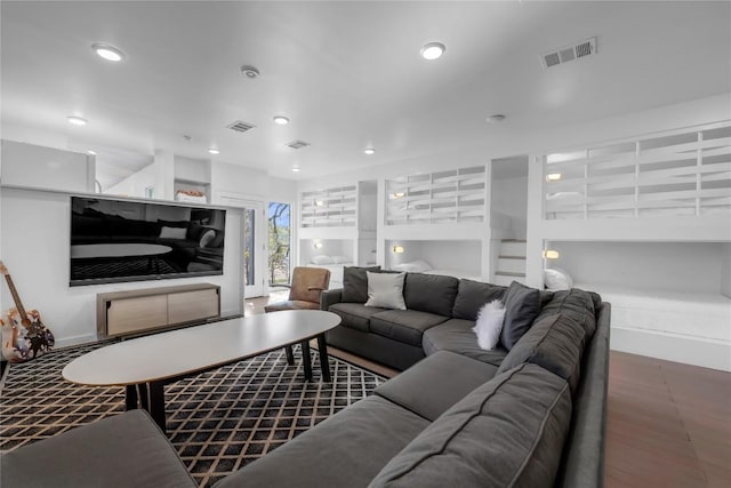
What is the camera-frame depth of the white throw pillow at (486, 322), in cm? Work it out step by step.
Edge pixels: (495, 299), (482, 350)
Actual size across the line of sight ≈ 38.1 cm
Apparent size = √((495 - 482)² + (350 - 299)²) = 53 px
Focal length ≈ 310 px
Depth = focal length × actual size / apparent size = 310 × 38.1 / 53 = 222.8 cm
